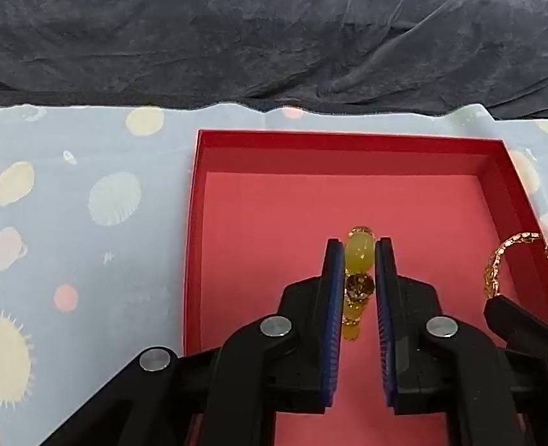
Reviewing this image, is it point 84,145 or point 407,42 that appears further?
point 407,42

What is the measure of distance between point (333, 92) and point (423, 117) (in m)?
0.51

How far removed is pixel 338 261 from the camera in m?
0.12

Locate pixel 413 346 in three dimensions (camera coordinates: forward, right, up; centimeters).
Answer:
(8.2, 2.9, -2.8)

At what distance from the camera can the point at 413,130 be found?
33.2 centimetres

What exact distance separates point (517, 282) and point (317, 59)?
0.61 meters

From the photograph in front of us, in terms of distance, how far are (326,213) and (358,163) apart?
4.6 centimetres

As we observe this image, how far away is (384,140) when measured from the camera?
10.92 inches

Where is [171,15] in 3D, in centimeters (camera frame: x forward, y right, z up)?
(63.4, -20.3, 36.0)

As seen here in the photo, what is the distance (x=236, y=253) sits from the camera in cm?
27.5

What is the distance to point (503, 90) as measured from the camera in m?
0.78

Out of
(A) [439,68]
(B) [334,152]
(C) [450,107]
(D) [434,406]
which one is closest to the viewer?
(D) [434,406]

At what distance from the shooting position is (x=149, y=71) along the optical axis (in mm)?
732

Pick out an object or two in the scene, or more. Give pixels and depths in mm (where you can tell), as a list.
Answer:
- red open box (223, 217): 287 mm
- yellow bead bracelet (360, 251)

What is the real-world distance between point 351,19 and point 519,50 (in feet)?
1.30

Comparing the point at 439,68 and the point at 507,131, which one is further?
the point at 439,68

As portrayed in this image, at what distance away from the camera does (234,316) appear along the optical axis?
0.833ft

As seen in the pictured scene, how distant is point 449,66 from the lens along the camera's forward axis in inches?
29.20
